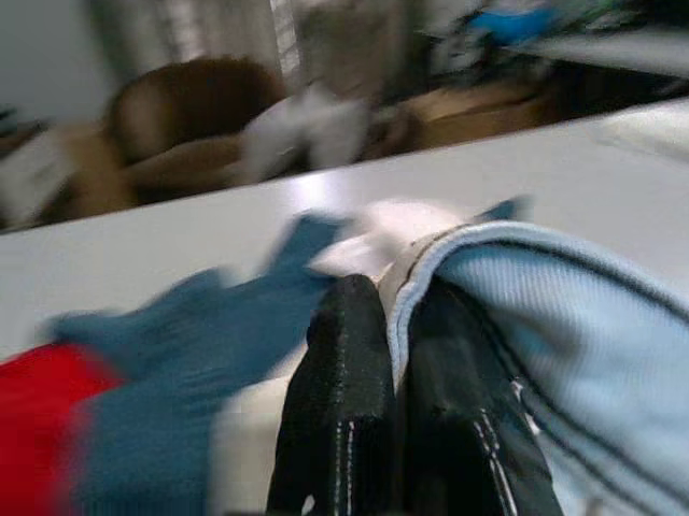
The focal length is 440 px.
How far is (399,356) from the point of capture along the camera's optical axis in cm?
6.7

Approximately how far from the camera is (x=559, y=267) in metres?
0.074

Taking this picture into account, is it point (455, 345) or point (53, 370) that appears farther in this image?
point (53, 370)

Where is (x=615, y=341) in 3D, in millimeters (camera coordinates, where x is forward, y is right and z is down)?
(77, 47, 15)

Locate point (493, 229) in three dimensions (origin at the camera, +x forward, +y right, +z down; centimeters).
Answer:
(7.7, 2.6, -0.5)

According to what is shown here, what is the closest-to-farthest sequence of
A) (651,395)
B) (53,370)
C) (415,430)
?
(415,430), (651,395), (53,370)

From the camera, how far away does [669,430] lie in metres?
0.081

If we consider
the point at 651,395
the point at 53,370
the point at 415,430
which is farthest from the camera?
the point at 53,370

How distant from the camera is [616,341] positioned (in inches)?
3.03

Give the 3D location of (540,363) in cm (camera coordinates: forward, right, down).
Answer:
(8.4, 3.7, 2.0)

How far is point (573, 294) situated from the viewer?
0.074 meters

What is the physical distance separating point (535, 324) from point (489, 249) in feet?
0.056

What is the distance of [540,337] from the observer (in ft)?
0.266

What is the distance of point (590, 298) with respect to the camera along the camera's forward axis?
0.074 meters

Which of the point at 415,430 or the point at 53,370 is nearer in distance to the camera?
the point at 415,430

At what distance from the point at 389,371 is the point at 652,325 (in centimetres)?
5.0

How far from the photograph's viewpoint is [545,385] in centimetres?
8.7

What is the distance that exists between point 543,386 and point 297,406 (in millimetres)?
52

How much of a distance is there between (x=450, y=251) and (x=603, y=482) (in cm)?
5.4

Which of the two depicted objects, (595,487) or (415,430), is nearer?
(415,430)

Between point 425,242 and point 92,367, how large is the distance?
0.974 feet

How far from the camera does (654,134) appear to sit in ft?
2.029
